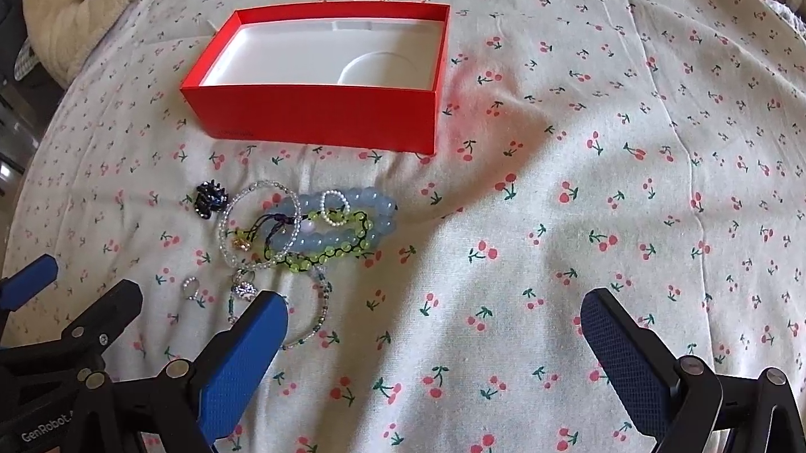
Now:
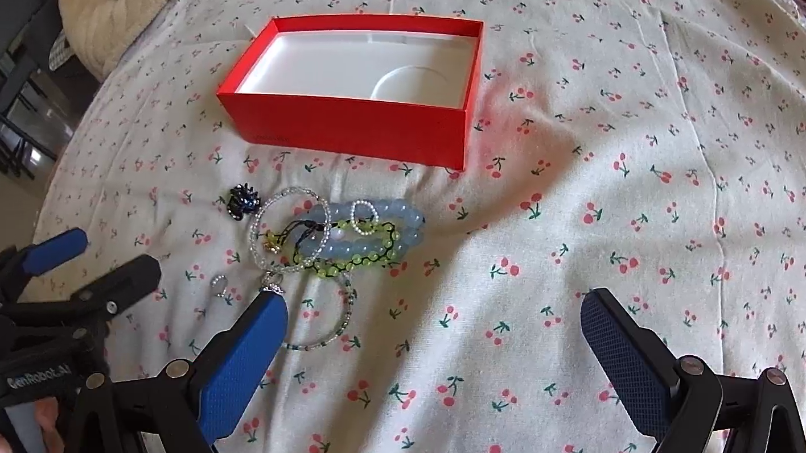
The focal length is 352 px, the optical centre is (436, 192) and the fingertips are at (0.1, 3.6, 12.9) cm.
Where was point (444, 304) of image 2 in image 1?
[423, 291]
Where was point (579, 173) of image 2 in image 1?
[553, 152]
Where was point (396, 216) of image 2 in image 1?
[367, 204]
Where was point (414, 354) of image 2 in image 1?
[396, 345]
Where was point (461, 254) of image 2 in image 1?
[437, 240]
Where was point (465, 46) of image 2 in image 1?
[431, 30]
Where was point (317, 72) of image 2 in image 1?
[282, 62]
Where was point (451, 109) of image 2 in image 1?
[421, 90]
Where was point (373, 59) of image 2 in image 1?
[338, 47]
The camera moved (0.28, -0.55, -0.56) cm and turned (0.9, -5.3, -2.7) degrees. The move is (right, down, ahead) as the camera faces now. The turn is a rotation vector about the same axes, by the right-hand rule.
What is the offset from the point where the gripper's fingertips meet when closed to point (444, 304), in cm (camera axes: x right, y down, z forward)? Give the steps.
In image 1: (423, 291)
Lens distortion: small
Corrected for the turn = (423, 291) rotated by (-0.9, 5.3, 2.7) degrees = (451, 297)
Shift in x = 451 − 444 = 7 px, too small to triangulate
Depth ≈ 17.4 cm
Right of the camera ≈ 0.4 cm
Down from the camera ≈ 5.7 cm
Offset = (right, down, depth) − fingertips = (0.4, 5.7, 17.4) − (0.1, 3.6, 12.9) = (0.3, 2.1, 4.5) cm
Between the fingers? no
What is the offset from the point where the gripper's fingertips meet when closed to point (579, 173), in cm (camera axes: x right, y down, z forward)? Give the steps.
In image 1: (553, 152)
Lens distortion: too large to triangulate
Depth ≈ 20.3 cm
Right of the camera ≈ 8.8 cm
Down from the camera ≈ -1.2 cm
Offset = (right, down, depth) − fingertips = (8.8, -1.2, 20.3) − (0.1, 3.6, 12.9) = (8.7, -4.8, 7.4) cm
Between the fingers? no
